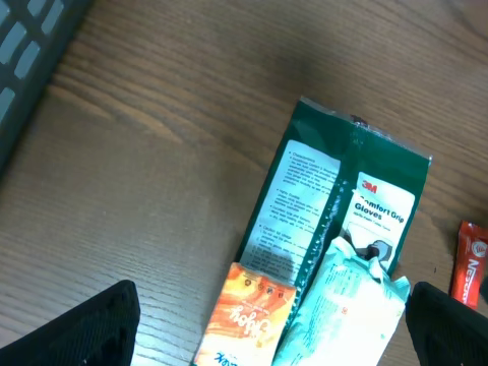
Say right or left: where are the gripper jaws relative to the red packet at 477,239 in the photo? -> left
are your jaws right of the pale green wipes packet at 351,311? (Y/N) -> N
With respect to the pale green wipes packet at 351,311, does the red packet at 477,239 appear down or up in the frame? -> up
Quick check: if the gripper pushes 7 centimeters straight ahead, do the fingertips go beyond the red packet at 477,239? (Y/N) -> N
